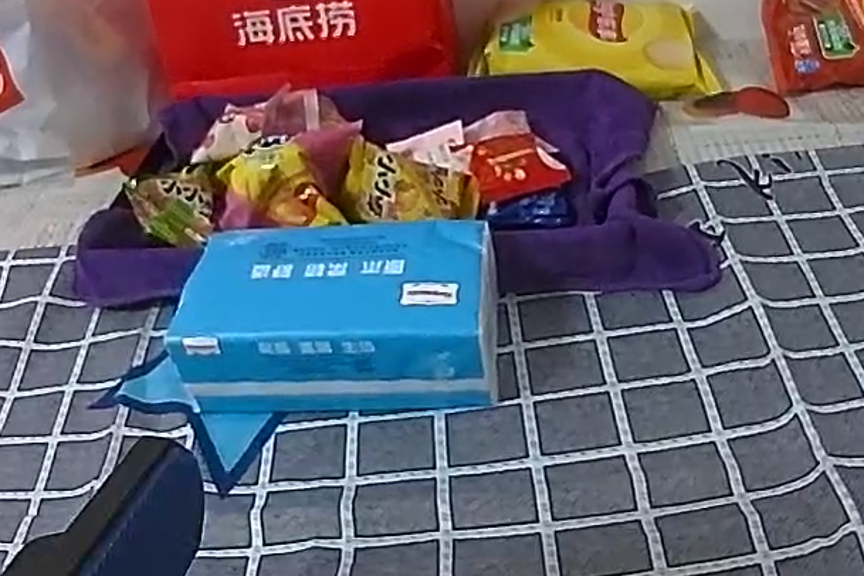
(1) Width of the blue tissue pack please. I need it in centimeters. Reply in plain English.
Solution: Best guess: 9.2 cm.
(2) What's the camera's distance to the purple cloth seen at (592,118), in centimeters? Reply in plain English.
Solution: 61.2 cm, roughly.
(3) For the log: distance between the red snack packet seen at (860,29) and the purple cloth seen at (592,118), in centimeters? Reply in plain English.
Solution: Just about 24.6 cm.
